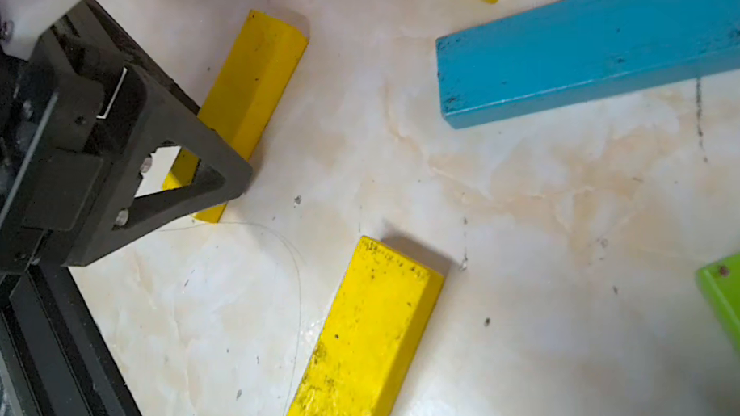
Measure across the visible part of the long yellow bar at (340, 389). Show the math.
Physical size ≈ 3.2 cm
Edge pixels: (303, 374), (391, 410)
Apparent size = √((391 − 303)² + (410 − 374)²) = 95 px
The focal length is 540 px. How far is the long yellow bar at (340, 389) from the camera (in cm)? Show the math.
Depth = focal length × physical size / apparent size = 540 × 3.2 / 95 = 18.2 cm
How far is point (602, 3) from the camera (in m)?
0.17
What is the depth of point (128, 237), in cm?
20.4
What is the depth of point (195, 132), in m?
0.20
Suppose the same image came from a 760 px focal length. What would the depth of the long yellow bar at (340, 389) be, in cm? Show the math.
Depth = focal length × physical size / apparent size = 760 × 3.2 / 95 = 25.6 cm
